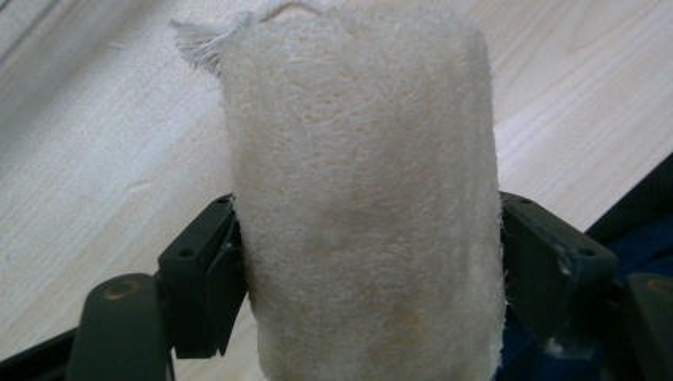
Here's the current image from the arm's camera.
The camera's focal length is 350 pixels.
Q1. Less than 49 millimeters between the lens and the pale loofah sponge located at [364, 199]?
A1. No

Q2. How far is the spot at pixel [40, 308] from where the picture was taken? No need to be exact.
A2. 121 millimeters

Q3. What's the distance from my viewpoint to the spot at pixel [234, 248]? No need to be exact.
A3. 79 millimeters

Q4. For my depth test, please say which of the spot at pixel [310, 324] and the spot at pixel [30, 238] is the farther object.
A4. The spot at pixel [30, 238]

